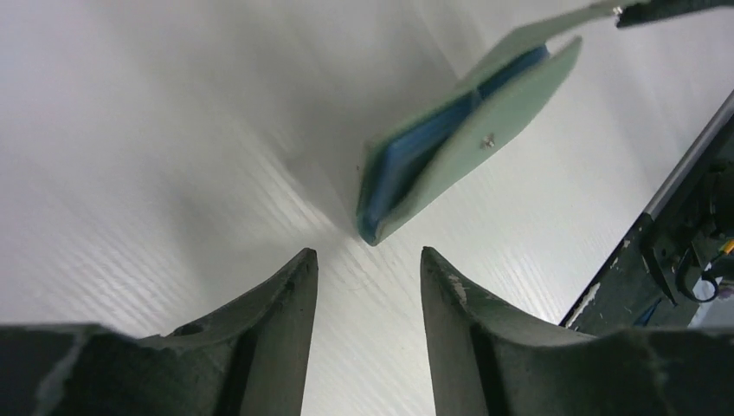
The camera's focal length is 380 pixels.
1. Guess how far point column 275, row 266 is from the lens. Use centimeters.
Roughly 16.7 cm
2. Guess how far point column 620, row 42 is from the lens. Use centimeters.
Roughly 26.8 cm
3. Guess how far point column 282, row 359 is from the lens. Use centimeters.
Roughly 8.8 cm
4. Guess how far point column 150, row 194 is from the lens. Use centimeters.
Roughly 14.5 cm
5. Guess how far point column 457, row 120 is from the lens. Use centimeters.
Roughly 13.3 cm
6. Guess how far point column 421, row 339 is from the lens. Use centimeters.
Roughly 20.3 cm
